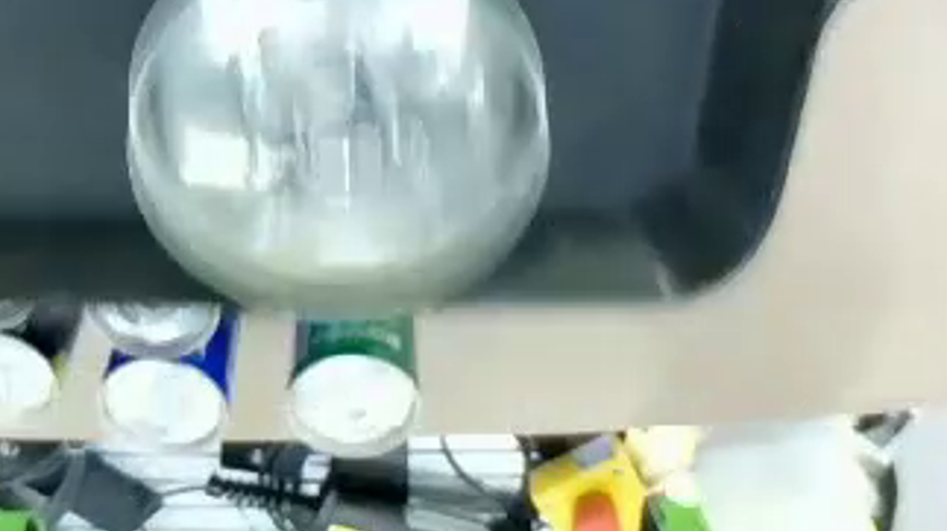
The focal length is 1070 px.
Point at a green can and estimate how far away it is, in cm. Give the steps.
Location: (356, 365)
Endpoints: (291, 387), (417, 387)
Span in pixels = 417 - 291 = 126 px
Real span ≈ 4.8 cm
Depth = focal length × real span / span in pixels = 1070 × 4.8 / 126 = 40.8 cm
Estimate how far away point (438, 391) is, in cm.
59.1
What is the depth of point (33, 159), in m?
0.396
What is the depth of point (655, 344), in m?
0.576
